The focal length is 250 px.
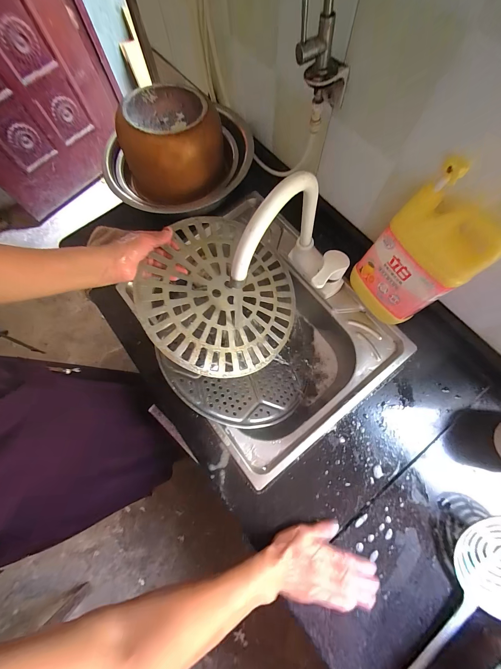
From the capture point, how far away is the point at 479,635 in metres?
0.372

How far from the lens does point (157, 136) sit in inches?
17.74

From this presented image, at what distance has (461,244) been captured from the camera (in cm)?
35.4

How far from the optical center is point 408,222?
1.315ft

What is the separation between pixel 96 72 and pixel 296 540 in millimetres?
1810

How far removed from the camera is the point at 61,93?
3.533 feet

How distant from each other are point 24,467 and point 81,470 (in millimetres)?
100

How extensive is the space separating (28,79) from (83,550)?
1.916 meters

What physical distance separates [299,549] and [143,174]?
2.498ft

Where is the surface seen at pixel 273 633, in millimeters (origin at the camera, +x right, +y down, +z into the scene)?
(85, 1111, 928)

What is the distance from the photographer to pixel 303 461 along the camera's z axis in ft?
1.495

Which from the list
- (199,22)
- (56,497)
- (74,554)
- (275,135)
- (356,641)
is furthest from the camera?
(74,554)

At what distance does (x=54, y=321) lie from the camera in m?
1.285

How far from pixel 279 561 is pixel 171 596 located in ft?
0.540

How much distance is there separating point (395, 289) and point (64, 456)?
2.477 ft

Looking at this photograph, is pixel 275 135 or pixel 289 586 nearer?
pixel 289 586

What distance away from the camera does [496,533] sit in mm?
398

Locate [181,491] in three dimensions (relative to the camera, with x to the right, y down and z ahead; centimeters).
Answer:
(-30.3, 69.1, 110.1)

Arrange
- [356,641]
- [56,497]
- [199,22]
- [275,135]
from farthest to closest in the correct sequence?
[275,135] > [56,497] > [199,22] > [356,641]

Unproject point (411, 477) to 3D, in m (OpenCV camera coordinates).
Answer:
(0.285, 0.253, 0.443)

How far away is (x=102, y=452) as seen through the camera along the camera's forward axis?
58.1cm

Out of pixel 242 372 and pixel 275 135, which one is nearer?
pixel 242 372

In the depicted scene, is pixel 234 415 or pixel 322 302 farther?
pixel 322 302
